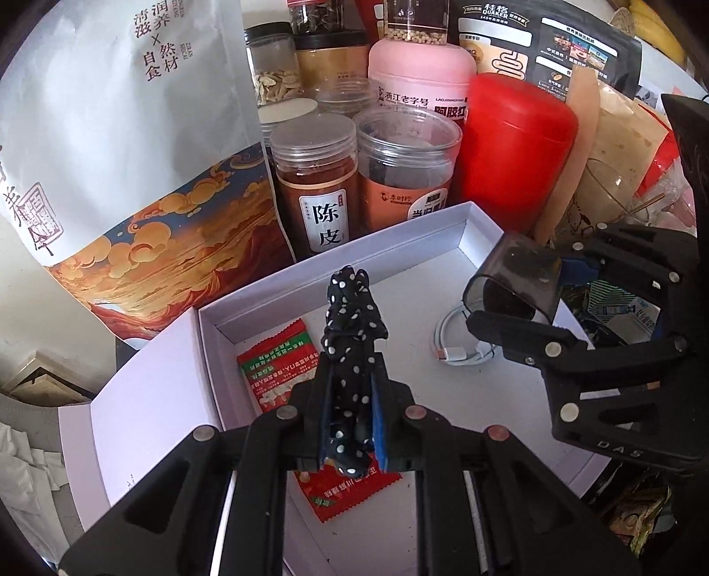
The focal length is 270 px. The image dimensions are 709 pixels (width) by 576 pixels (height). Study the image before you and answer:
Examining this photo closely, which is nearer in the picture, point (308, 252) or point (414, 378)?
point (414, 378)

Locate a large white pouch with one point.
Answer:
(133, 133)

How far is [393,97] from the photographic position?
0.655 ft

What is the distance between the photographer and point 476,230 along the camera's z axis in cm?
20.7

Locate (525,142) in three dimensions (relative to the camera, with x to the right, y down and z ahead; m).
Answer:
(0.133, -0.109, 0.155)

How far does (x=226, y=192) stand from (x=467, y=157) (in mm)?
198

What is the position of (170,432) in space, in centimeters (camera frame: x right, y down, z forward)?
(-10.9, 8.9, 12.1)

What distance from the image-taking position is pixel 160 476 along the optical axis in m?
0.04

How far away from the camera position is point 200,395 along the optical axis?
125 millimetres

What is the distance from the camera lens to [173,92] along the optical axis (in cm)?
7.6

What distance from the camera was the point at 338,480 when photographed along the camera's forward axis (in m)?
0.14

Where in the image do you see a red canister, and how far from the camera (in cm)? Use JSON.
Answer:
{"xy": [514, 151], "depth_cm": 16.6}

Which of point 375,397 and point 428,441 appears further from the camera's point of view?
point 375,397

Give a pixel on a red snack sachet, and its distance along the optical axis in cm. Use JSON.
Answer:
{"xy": [275, 368], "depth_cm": 18.1}

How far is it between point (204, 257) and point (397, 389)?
0.416 ft

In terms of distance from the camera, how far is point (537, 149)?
15.5cm

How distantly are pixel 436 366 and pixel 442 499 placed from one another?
5.83 inches

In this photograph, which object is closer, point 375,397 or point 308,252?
point 375,397

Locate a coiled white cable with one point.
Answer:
(457, 341)

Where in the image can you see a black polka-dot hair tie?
(352, 319)

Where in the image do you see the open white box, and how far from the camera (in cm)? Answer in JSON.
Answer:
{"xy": [399, 239], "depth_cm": 19.9}

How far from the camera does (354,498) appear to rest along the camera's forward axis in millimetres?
134

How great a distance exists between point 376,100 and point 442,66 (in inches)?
2.69
